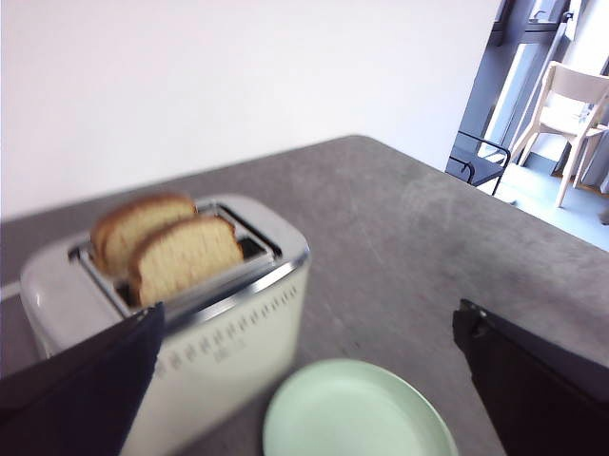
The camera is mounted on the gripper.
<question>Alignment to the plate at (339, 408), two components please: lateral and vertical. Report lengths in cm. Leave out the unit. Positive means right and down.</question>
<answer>(3.2, 29.6)</answer>
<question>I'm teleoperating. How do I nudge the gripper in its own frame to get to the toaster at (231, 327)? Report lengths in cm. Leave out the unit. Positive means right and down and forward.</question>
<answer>(-7.1, 14.6, 21.6)</answer>
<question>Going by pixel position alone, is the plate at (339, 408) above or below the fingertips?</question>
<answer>below</answer>
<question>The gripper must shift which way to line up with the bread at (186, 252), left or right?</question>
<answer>left</answer>
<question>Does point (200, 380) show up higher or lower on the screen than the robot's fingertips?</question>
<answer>lower</answer>
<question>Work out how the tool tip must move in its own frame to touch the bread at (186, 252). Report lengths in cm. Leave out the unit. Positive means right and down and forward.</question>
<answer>(-10.9, 8.1, 23.3)</answer>
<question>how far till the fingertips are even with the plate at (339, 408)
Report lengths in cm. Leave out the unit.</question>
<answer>27.9</answer>
